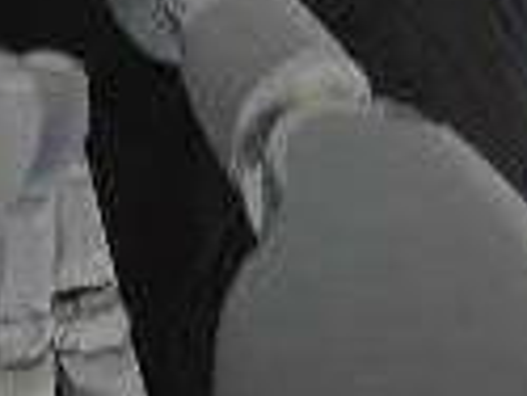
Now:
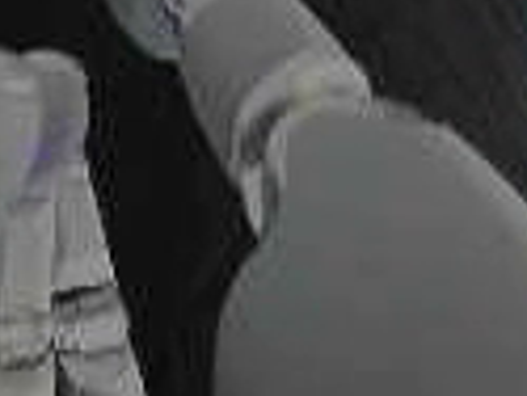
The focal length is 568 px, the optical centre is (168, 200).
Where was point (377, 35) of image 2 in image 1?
[376, 31]
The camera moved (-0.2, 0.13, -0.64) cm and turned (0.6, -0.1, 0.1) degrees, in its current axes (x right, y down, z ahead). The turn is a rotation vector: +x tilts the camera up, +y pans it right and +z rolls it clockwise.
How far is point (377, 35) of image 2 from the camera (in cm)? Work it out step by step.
Same point in image 1: (376, 31)
Lens distortion: too large to triangulate
Estimated depth ≈ 126.9 cm
